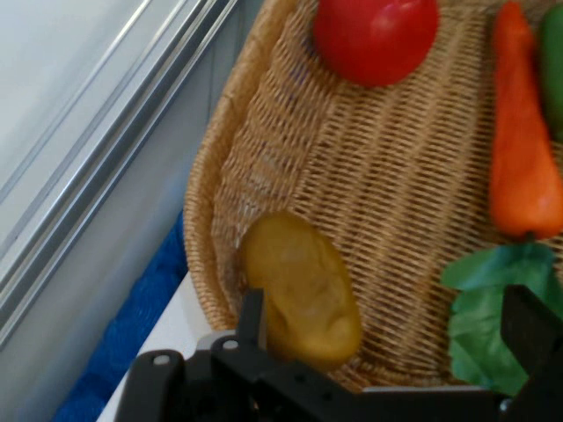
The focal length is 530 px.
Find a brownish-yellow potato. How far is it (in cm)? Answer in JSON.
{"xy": [290, 261], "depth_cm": 28.1}
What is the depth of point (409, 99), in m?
0.37
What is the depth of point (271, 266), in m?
0.28
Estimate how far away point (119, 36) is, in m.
0.46
